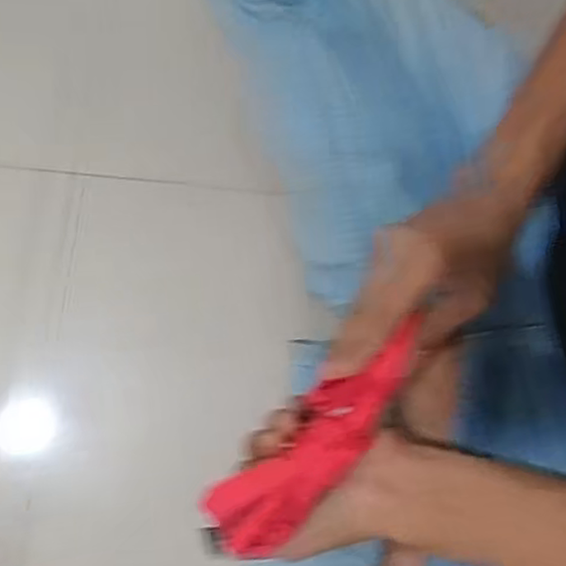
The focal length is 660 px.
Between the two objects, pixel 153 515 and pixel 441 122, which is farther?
pixel 153 515

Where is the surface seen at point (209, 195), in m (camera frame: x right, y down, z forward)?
(-0.067, -0.081, 0.593)

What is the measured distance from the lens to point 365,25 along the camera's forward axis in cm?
49.3

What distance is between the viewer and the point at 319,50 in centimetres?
49.5

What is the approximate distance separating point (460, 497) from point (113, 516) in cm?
30.8

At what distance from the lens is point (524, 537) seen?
38.2 centimetres

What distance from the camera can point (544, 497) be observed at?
15.37 inches

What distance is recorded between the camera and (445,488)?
0.388 meters

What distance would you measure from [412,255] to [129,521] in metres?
0.338

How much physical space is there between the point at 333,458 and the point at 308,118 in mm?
256

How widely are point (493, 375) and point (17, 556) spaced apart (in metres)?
0.406

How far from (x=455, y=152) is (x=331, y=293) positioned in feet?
0.474

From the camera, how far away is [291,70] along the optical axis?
1.636 feet

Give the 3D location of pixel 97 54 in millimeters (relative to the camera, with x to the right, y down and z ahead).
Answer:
(-182, -225, 611)

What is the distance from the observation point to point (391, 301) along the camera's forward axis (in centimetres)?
40.0

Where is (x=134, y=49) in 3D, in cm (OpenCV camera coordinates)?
(-14.5, -22.9, 61.2)

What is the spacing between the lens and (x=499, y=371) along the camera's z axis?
19.20 inches

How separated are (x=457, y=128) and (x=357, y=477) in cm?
26.2

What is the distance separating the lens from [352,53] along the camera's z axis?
49.5 cm
